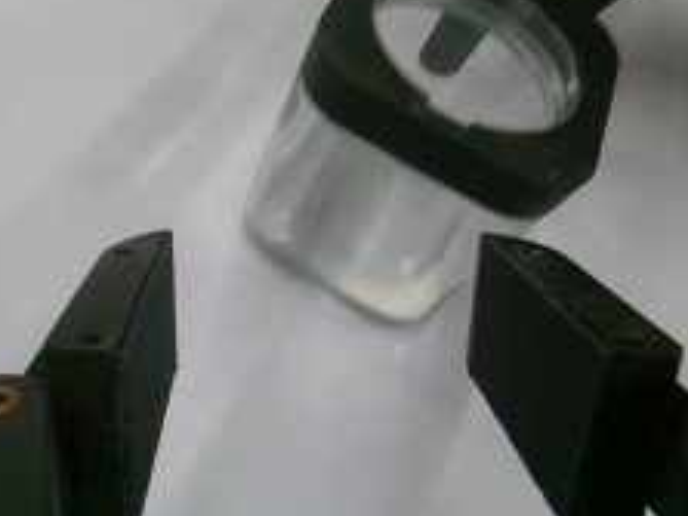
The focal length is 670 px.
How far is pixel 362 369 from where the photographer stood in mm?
208

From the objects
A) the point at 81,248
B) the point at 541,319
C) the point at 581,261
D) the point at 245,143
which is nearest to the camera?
the point at 541,319

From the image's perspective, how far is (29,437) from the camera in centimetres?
6.2

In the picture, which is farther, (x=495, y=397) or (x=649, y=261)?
(x=649, y=261)

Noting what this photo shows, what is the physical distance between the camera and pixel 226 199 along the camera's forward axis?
0.222m

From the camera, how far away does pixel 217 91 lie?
0.244 metres

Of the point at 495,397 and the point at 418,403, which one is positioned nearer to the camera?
the point at 495,397

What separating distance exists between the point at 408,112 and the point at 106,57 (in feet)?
0.446

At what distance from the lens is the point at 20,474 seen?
57 mm

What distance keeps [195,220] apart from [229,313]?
0.112ft

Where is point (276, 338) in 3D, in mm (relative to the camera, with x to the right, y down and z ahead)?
(-21, 24, 202)

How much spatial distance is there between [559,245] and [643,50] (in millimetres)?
147

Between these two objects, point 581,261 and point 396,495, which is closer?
point 396,495

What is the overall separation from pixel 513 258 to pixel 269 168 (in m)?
0.112

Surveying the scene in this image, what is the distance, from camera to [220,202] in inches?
8.66

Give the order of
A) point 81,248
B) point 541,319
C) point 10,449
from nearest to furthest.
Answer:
point 10,449 → point 541,319 → point 81,248

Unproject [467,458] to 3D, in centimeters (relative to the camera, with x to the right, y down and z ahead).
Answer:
(3.6, 6.0, 20.5)

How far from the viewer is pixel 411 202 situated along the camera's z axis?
0.171 metres

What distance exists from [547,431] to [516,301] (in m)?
0.018

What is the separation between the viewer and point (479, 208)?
16.6 cm

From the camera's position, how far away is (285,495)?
0.589 feet

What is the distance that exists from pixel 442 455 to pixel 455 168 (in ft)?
0.299

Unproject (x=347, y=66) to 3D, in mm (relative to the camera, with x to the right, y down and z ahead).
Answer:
(0, -43, 151)
